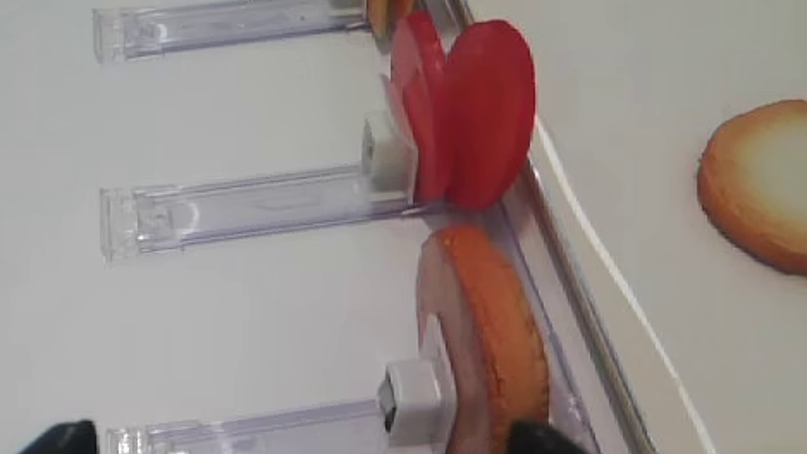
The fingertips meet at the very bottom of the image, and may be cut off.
Query: Is the gripper currently to the right of the tomato slice at (489, 64), so that it must move left? (yes/no)
Result: no
Query: Question for the scene: gripper goes 8 inches ahead in its facing direction — is the tomato slice at (489, 64) still beyond it? (yes/no)
Result: yes
Query: I want to point straight at the tomato slice at (489, 64). In my camera view, up or down?
Result: up
